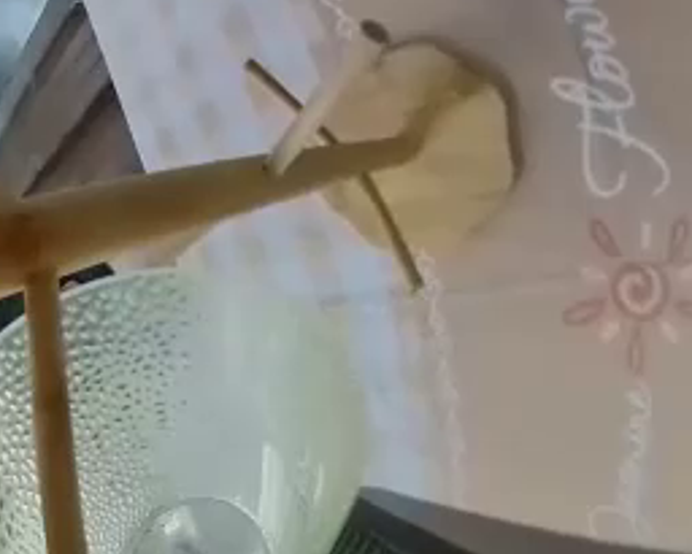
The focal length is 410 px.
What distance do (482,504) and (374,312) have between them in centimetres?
22.2

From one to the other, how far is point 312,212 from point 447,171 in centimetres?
12.8

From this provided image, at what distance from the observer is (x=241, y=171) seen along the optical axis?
137mm

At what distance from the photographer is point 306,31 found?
33.9 cm

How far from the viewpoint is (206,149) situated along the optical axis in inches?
16.32

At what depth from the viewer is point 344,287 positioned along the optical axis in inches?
15.80

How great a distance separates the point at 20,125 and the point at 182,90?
175.0 centimetres

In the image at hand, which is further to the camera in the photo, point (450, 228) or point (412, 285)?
point (450, 228)

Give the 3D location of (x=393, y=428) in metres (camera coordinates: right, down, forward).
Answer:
(0.054, 0.151, 0.423)

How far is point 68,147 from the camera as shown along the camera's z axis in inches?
54.85

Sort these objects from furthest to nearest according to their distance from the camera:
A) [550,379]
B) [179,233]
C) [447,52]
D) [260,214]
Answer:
[260,214], [550,379], [447,52], [179,233]

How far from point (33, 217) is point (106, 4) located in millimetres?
523

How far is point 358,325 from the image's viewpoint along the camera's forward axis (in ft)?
1.337

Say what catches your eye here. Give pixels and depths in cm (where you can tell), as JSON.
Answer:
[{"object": "cup", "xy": [150, 447]}, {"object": "mug tree", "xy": [204, 209], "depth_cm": 12.0}, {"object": "thin wooden peg", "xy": [50, 447]}]

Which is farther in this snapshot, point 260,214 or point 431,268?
point 260,214

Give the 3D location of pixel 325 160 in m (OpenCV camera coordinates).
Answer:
(-0.008, -0.055, 0.196)

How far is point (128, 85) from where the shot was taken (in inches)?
16.89

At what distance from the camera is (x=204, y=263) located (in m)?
0.463
